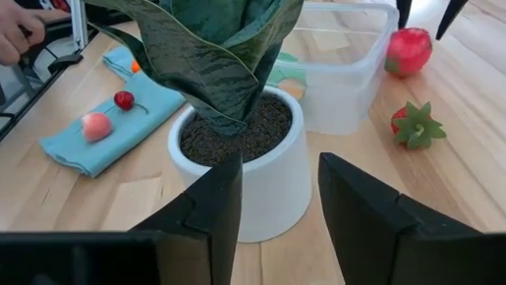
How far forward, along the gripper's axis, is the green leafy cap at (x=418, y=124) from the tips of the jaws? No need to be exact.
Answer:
0.14 m in the pointing direction.
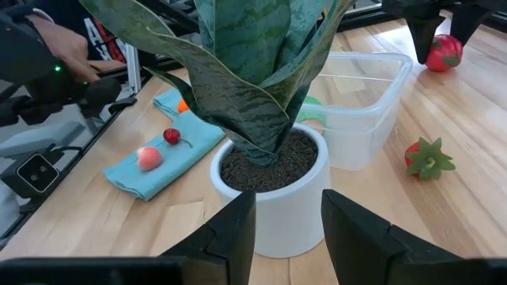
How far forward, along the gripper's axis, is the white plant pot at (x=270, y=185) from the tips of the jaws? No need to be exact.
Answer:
0.09 m in the pointing direction.
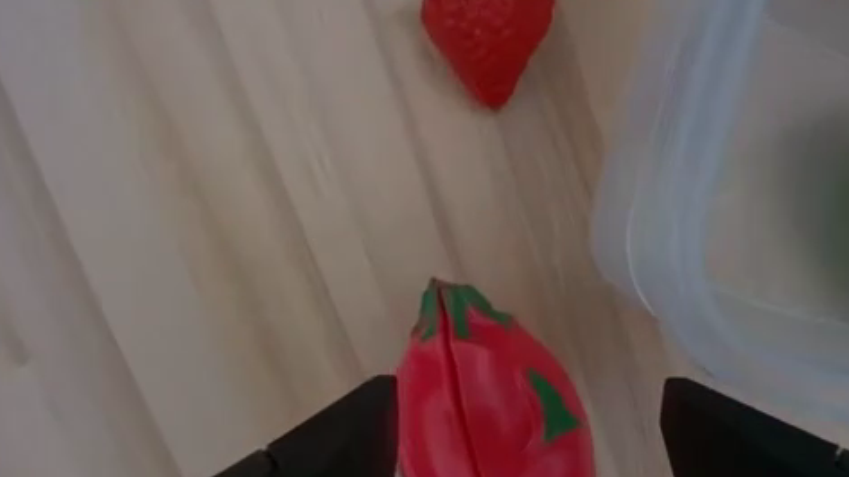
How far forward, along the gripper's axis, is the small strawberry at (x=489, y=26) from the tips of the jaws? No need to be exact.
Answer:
0.05 m in the pointing direction.
